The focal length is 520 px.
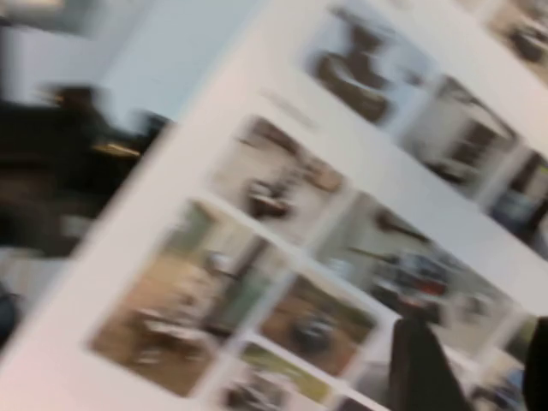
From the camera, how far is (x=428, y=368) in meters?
0.092

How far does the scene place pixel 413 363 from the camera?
93 mm
